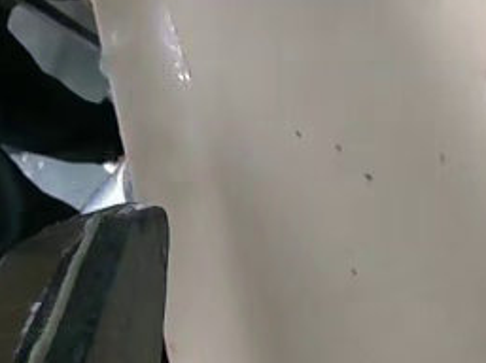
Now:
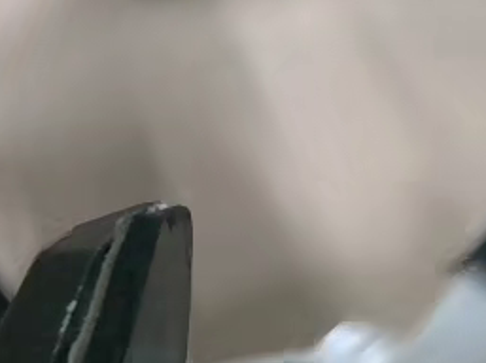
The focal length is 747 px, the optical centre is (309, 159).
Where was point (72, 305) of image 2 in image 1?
on the gripper
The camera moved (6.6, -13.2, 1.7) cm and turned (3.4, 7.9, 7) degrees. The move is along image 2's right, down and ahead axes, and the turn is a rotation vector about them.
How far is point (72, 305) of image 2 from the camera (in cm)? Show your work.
Same point in image 1: it moves with the camera, so can't triangulate
Depth by eye: about 6.9 cm
